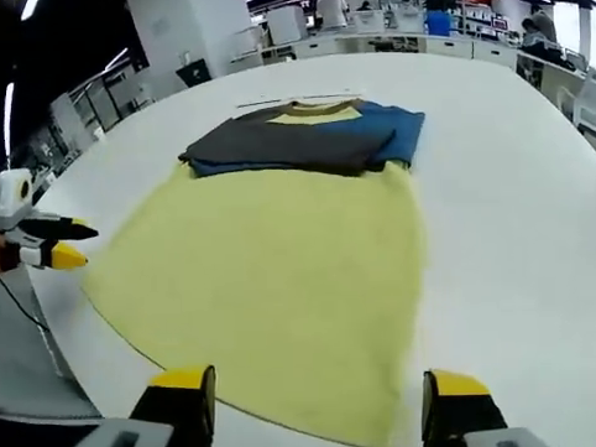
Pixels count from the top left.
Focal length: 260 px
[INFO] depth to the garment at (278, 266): 18.5 cm
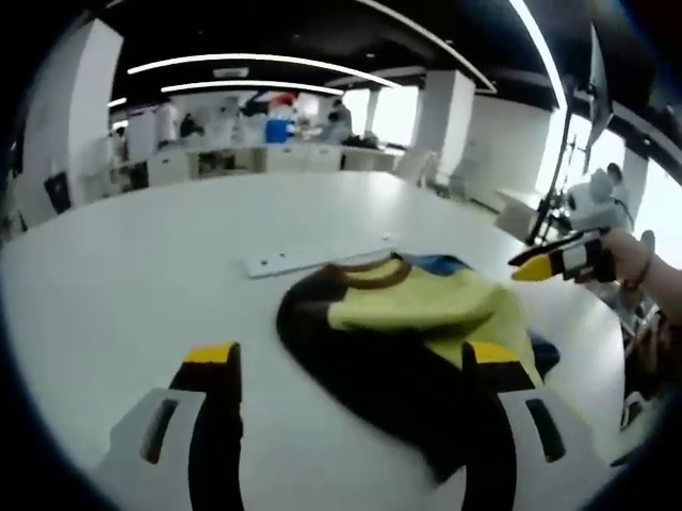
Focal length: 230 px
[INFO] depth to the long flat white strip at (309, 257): 33.7 cm
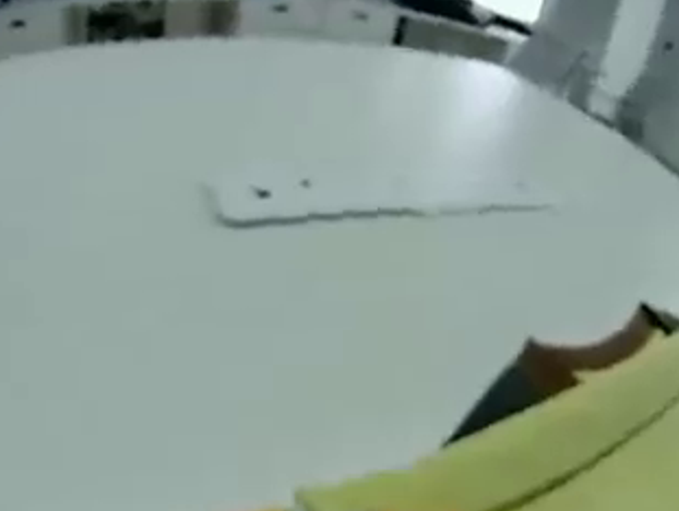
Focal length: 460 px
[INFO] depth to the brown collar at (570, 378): 18.7 cm
